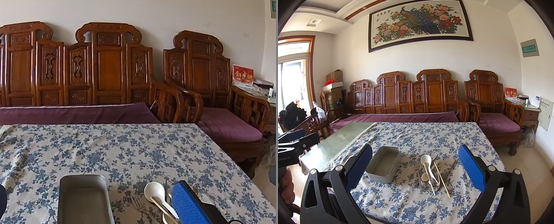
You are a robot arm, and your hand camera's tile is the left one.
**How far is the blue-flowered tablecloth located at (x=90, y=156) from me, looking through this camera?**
Its depth is about 70.2 centimeters.

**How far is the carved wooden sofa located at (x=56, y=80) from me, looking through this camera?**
Its depth is about 147.2 centimeters.

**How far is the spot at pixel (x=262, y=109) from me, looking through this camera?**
Its depth is about 144.4 centimeters.

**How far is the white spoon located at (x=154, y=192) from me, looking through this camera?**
Its depth is about 54.0 centimeters.

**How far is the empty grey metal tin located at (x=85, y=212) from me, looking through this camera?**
Its depth is about 45.3 centimeters.

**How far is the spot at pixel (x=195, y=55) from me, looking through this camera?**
Its depth is about 172.0 centimeters.

